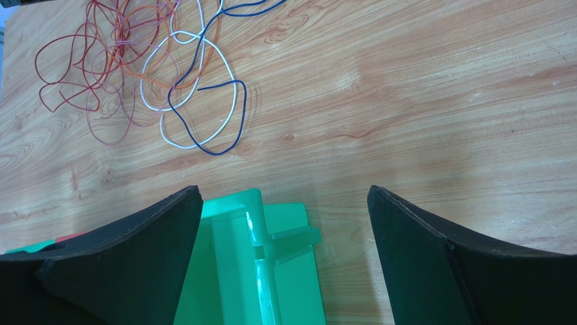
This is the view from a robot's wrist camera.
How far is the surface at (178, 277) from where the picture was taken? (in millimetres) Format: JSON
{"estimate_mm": 119}
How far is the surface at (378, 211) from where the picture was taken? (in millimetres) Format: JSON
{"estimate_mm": 132}
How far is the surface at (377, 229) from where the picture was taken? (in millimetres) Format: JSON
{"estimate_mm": 134}
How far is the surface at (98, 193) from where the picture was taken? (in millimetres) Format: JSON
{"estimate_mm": 393}
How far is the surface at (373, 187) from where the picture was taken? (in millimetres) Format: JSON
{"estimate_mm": 143}
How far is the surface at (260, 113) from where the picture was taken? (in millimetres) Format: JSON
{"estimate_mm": 267}
